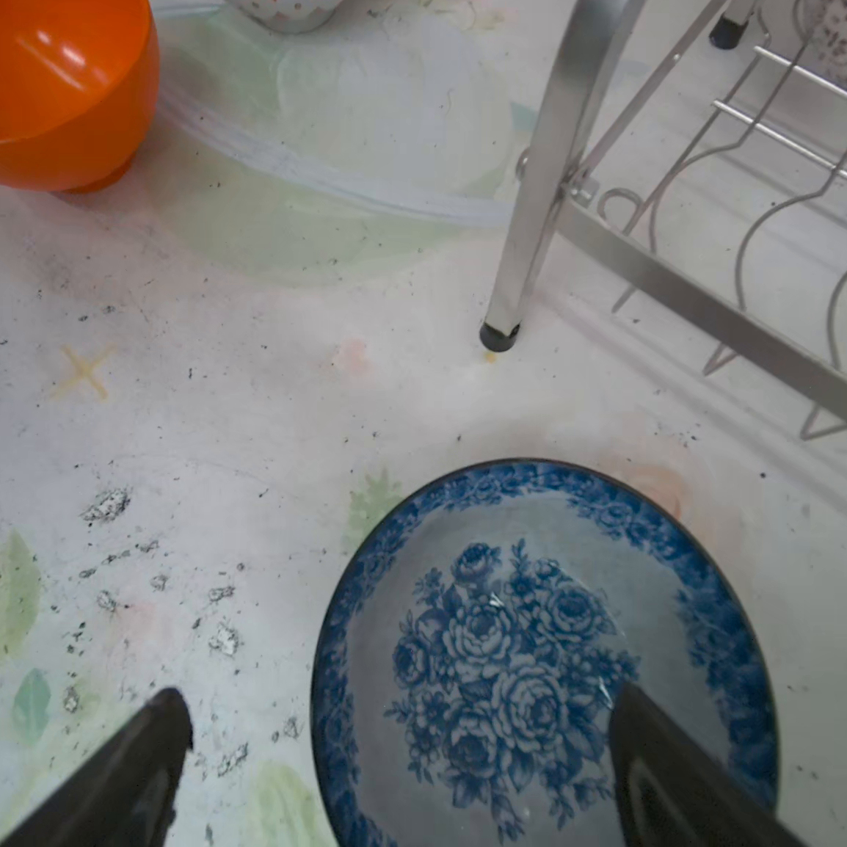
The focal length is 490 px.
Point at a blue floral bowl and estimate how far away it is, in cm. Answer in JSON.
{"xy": [525, 591], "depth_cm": 18.1}
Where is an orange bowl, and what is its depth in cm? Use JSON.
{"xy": [7, 68], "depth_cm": 23.0}
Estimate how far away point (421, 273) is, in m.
0.23
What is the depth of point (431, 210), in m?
0.24
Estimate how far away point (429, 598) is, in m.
0.18
